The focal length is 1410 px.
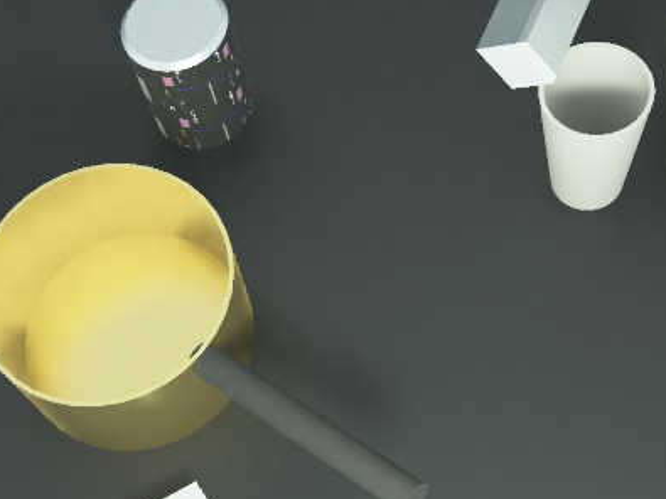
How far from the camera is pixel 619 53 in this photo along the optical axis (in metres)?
0.901

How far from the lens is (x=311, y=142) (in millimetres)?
1027

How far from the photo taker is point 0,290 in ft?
3.065

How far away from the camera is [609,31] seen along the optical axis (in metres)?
1.040

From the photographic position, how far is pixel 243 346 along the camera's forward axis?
0.931 meters

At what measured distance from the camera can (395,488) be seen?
2.553ft

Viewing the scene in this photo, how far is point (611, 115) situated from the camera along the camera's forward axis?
3.134 ft

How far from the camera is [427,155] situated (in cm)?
101.1
